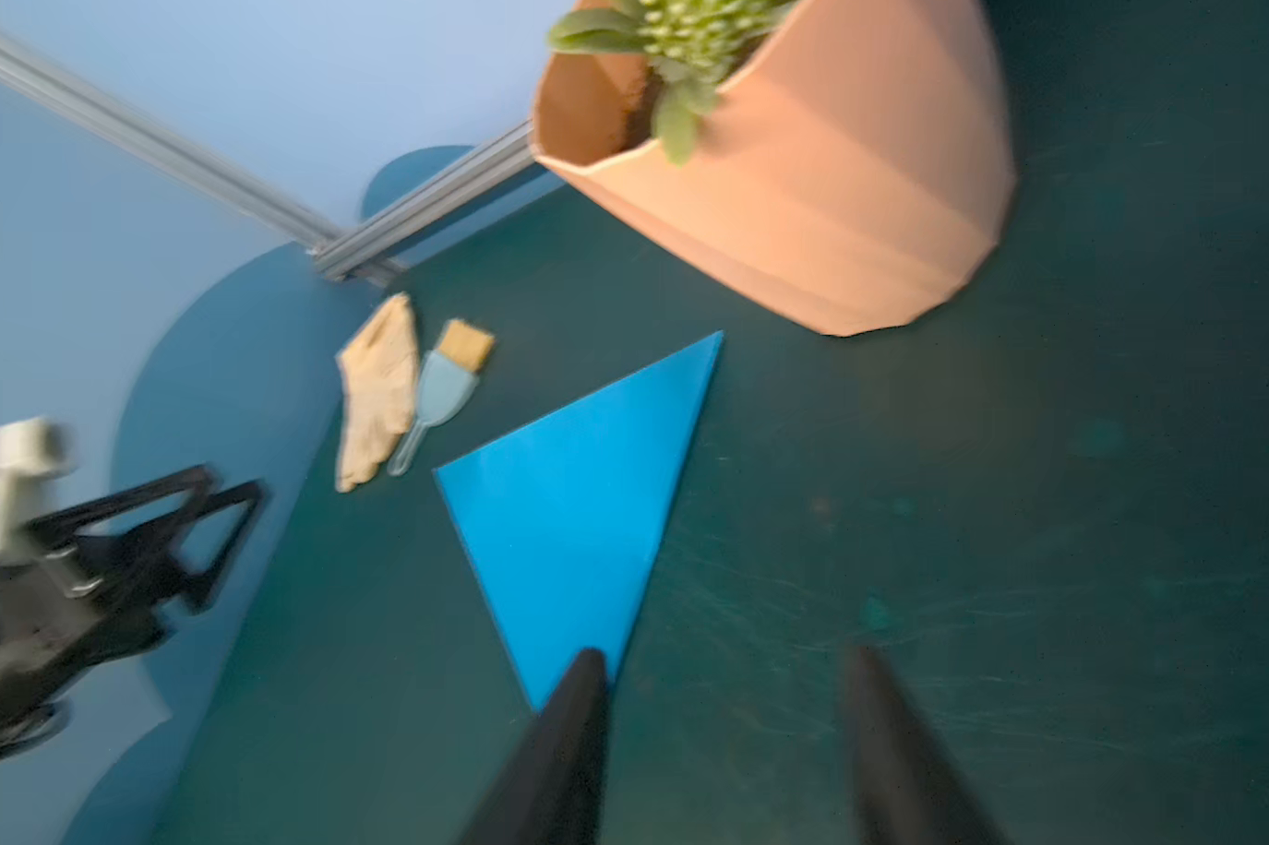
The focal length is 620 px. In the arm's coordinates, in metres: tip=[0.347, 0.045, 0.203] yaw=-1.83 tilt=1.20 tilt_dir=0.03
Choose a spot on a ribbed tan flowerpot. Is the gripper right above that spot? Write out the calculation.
Ribbed tan flowerpot: pixel (832, 204)
Spot straight below the gripper: (1040, 785)
Offset right in the picture ≈ 0.002 m
Offset up in the picture ≈ 0.173 m
Picture right, in the arm's axes = (cos(yaw), sin(yaw)) = (cos(-1.83), sin(-1.83)) = (-0.256, -0.967)
Picture up, in the arm's axes = (-sin(yaw), cos(yaw)) = (0.967, -0.256)
Move = offset right × picture right + offset up × picture up = 0.002 × (-0.256, -0.967) + 0.173 × (0.967, -0.256) = (0.167, -0.046) m
Target = tip + move = (0.347, 0.045) + (0.167, -0.046) = (0.514, -0.001) m
Length of the move = √(0.167² + (-0.046)²) = 0.173 m
Lined up (within 0.02 m)? 0.173 ≥ 0.02, so no
